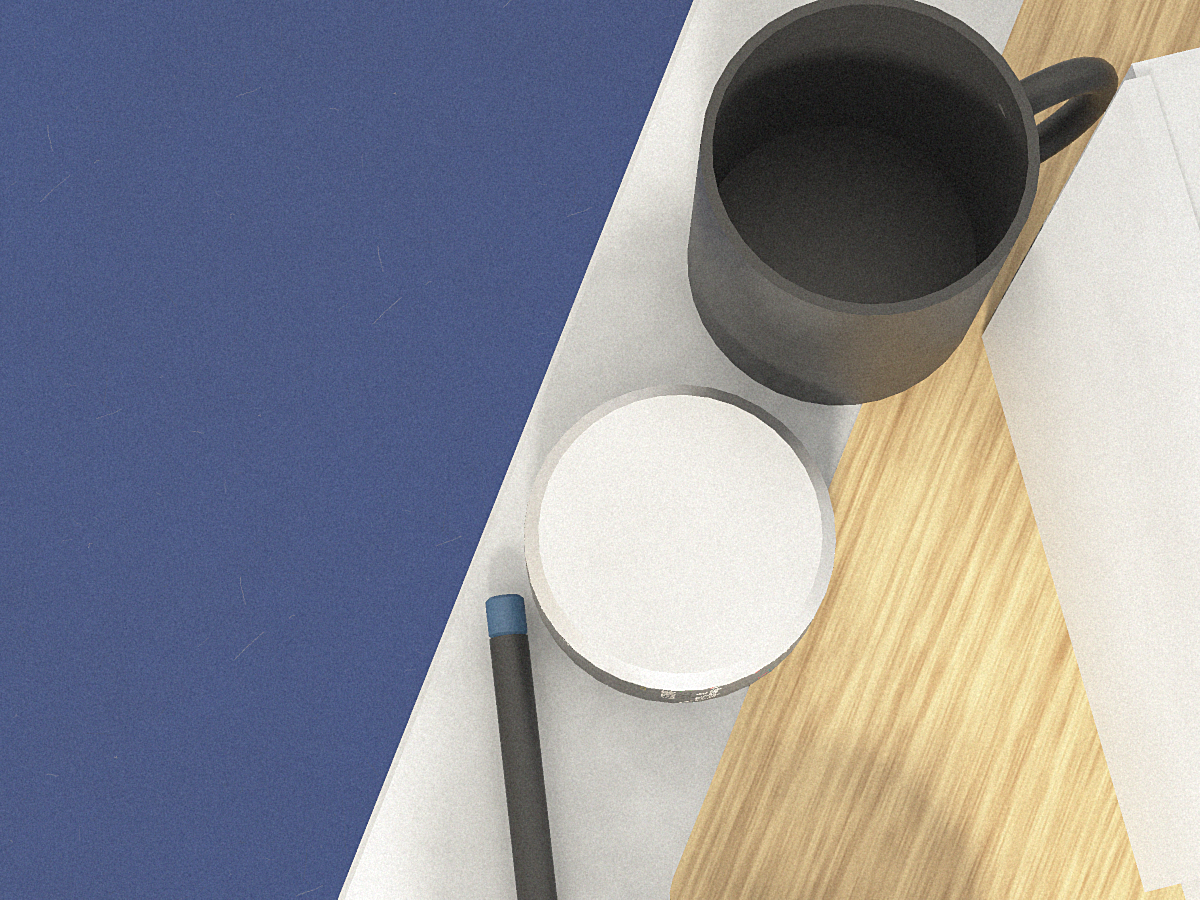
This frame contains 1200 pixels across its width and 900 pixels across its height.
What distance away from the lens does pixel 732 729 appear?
28.09 inches

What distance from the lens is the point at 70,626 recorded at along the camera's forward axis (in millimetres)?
1653

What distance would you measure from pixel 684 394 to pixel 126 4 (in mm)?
1144

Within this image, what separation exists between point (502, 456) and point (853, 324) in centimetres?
103.7

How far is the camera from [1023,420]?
28.01 inches

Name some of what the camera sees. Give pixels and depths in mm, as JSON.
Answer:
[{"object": "mug", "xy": [868, 191], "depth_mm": 744}]

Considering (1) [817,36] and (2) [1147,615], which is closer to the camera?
(2) [1147,615]

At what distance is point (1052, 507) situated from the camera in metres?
0.70

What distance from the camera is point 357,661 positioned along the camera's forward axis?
164.8 cm

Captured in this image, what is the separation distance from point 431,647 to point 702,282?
96.6cm

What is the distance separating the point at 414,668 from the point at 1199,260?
45.55 inches

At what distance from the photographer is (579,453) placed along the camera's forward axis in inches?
27.36

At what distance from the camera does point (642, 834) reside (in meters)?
0.71

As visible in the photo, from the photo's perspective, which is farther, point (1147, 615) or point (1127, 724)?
point (1127, 724)

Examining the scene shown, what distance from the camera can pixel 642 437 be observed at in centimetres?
69.6

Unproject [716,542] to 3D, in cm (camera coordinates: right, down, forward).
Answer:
(3.2, 2.5, 69.0)

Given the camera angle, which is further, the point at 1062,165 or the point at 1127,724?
the point at 1062,165

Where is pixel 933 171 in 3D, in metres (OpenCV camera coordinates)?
(0.098, -0.082, 0.746)
